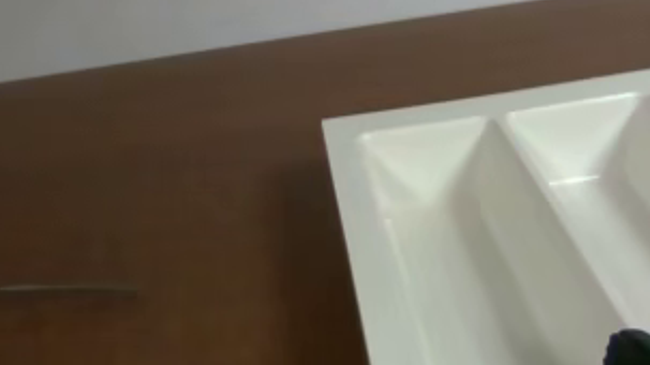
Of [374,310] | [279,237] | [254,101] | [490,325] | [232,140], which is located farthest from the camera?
[254,101]

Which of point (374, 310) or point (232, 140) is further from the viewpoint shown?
point (232, 140)

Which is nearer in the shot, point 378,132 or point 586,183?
point 378,132

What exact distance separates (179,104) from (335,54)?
5.37 inches

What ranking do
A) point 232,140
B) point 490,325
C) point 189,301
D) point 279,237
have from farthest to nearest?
1. point 232,140
2. point 279,237
3. point 189,301
4. point 490,325

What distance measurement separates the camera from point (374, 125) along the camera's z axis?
1.258 ft

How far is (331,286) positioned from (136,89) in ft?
0.97

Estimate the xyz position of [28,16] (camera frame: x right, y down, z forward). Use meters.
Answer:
(-0.258, -0.144, 0.580)

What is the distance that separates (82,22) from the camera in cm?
58.8

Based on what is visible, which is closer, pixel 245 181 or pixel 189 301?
pixel 189 301

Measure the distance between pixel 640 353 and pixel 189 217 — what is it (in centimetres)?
35.2

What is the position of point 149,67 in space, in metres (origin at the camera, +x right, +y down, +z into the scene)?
(-0.156, -0.102, 0.603)

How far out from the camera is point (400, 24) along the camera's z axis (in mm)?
609

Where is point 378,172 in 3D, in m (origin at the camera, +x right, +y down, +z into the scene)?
(0.029, -0.006, 0.389)

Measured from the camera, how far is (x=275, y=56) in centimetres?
58.6

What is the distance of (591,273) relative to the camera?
0.29 meters

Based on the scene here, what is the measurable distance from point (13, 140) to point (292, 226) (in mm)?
260

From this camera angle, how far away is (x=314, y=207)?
418 mm

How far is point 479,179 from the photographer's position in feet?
1.30

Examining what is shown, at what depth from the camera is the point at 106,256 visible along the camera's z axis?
40.0 cm

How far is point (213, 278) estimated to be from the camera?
0.38 meters

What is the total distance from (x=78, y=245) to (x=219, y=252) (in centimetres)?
9.0

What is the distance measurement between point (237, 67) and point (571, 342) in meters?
0.36
